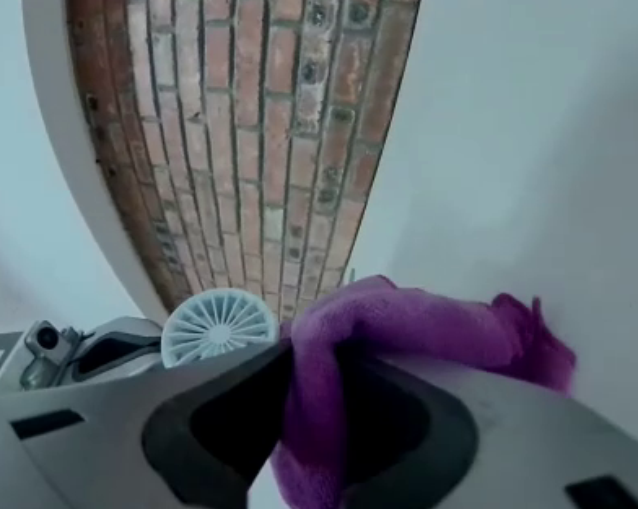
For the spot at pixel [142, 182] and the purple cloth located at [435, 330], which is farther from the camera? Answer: the spot at pixel [142, 182]
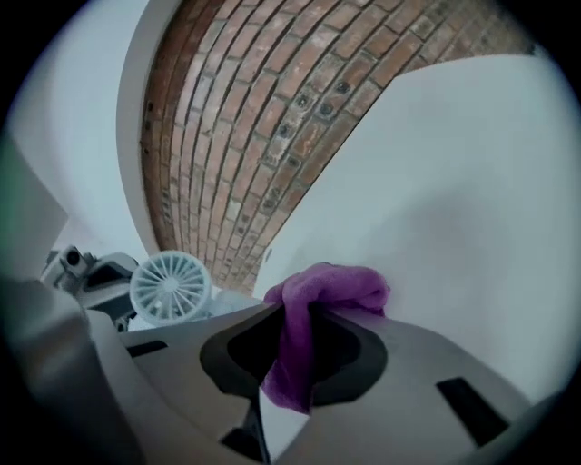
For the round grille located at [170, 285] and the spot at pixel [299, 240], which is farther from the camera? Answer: the spot at pixel [299, 240]
